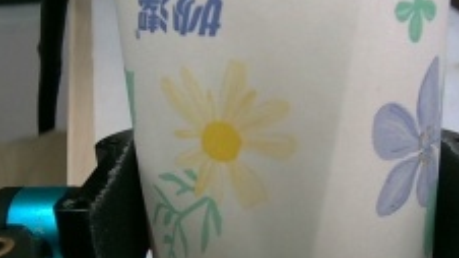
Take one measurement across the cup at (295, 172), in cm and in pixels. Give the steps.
Physical span ~ 5.6 cm
Endpoints: (141, 172), (435, 172)
Span in pixels = 435 - 141 = 294 px
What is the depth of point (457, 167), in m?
0.086
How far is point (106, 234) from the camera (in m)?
0.079
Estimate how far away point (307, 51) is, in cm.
6.8
